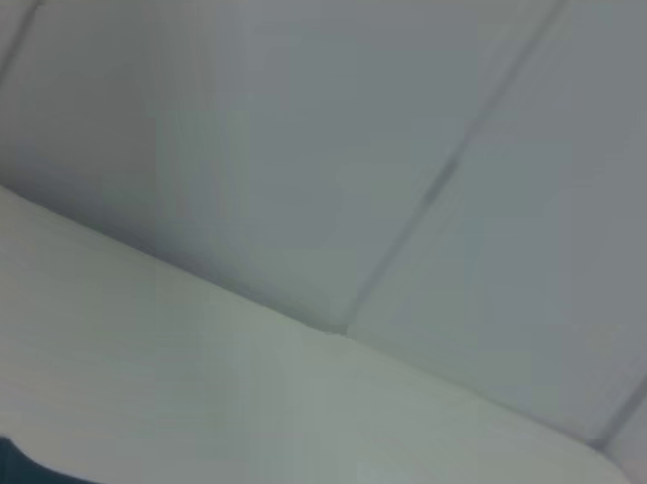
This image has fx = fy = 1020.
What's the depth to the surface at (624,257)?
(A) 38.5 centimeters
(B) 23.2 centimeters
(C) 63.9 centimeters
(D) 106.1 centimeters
(D)
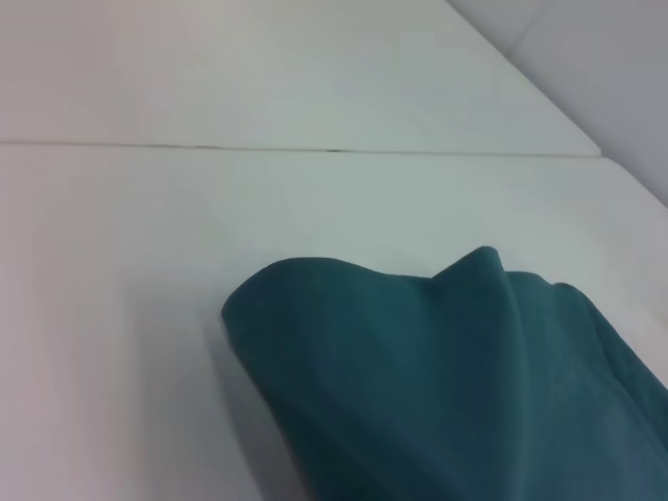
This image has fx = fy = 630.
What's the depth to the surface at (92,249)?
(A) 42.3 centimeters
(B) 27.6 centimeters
(B)
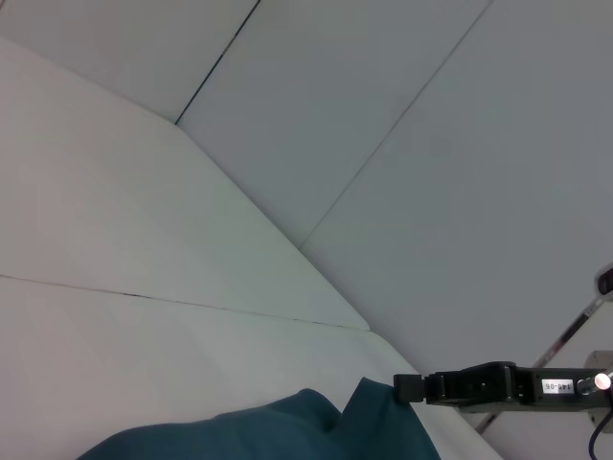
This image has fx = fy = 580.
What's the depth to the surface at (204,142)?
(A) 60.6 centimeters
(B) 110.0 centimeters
(B)
